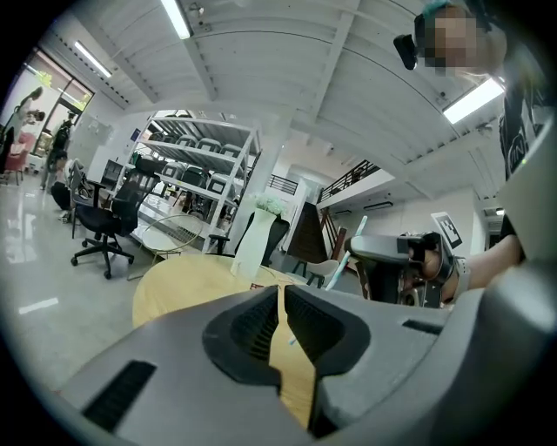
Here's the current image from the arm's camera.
How far is the spot at pixel 253,267 from where the picture was taken? Round it. Don't use digits.
forty-two centimetres
depth of the spot at pixel 191,138
Round it. Don't use digits.
one hundred thirty-eight centimetres
Quick check: how far is the spot at pixel 385,181 from the spot at pixel 224,195? Round it. Don't use digits.
three hundred twenty-two centimetres
The spot at pixel 177,283 is how far from the camera? Round it. Don't use digits.
twenty-four centimetres
